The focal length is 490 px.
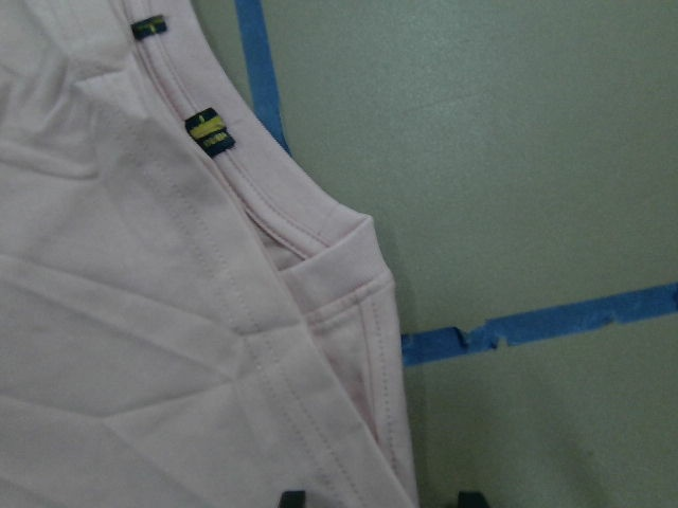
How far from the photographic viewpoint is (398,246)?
0.556ft

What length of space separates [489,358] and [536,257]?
0.126 ft

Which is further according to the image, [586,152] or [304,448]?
[586,152]

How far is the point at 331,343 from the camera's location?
0.162 metres

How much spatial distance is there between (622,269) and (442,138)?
0.077 m

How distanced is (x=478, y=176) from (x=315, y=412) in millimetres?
99

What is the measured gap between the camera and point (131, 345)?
0.162 meters

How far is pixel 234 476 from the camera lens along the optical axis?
155 millimetres

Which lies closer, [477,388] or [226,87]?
[477,388]

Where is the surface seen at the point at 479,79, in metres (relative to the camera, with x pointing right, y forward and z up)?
(0.052, 0.182, 0.064)

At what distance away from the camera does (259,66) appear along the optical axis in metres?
0.183

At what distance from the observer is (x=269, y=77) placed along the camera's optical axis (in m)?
0.182

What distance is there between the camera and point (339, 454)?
153mm

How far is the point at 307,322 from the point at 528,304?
2.93 inches

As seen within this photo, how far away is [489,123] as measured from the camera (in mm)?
179

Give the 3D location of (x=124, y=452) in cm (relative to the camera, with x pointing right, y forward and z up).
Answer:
(-6.9, 15.6, -6.4)

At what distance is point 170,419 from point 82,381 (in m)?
0.032

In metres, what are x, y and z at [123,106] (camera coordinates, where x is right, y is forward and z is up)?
(-0.078, 0.175, 0.052)

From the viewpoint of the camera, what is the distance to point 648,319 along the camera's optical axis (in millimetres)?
164

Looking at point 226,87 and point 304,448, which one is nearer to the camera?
point 304,448

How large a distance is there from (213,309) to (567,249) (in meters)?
0.122
